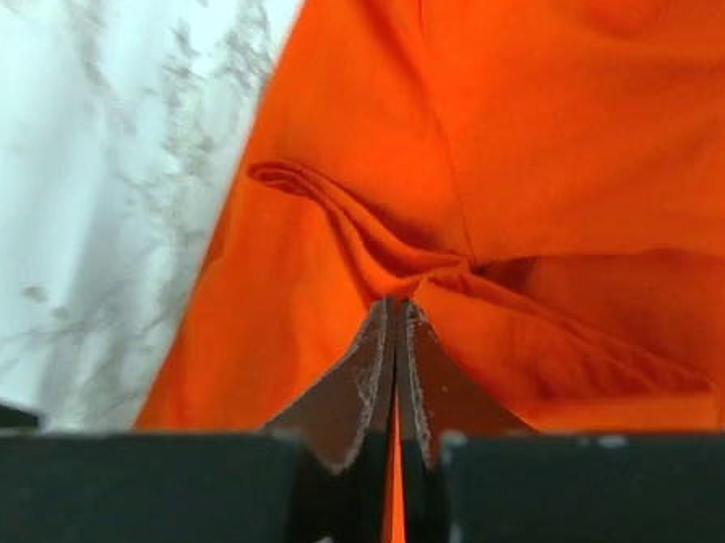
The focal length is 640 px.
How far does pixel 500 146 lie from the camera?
8.16 inches

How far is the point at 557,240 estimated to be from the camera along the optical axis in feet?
0.656

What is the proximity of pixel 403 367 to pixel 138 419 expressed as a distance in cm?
20.3

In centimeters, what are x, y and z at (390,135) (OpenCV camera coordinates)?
(1.0, -5.0, 23.0)

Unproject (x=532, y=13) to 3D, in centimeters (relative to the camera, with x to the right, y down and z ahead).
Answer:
(5.7, -8.6, 20.3)

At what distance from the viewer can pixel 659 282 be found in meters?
0.192

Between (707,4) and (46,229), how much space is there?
0.314 m

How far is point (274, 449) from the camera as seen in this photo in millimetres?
35

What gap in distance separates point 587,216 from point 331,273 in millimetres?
90

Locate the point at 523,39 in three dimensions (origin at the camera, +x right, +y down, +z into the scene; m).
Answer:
(0.054, -0.078, 0.205)

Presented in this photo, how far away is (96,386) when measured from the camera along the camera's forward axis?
1.027ft

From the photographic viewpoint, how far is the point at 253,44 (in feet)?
0.920

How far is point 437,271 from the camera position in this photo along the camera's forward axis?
8.19 inches

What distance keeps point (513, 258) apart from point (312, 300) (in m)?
0.076

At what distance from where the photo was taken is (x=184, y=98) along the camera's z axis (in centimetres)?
29.8

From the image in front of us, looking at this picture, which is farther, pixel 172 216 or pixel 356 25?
pixel 172 216

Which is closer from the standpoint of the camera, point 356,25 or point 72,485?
point 72,485

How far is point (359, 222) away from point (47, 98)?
0.702ft

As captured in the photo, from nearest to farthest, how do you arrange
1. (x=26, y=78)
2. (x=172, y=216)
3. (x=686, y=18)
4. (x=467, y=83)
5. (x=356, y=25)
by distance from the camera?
(x=686, y=18) → (x=467, y=83) → (x=356, y=25) → (x=172, y=216) → (x=26, y=78)

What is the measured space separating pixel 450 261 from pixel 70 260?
0.686ft

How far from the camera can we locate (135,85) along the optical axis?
0.312 meters

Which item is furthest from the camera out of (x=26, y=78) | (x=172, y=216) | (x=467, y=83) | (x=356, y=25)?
(x=26, y=78)

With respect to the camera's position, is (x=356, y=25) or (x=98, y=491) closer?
(x=98, y=491)
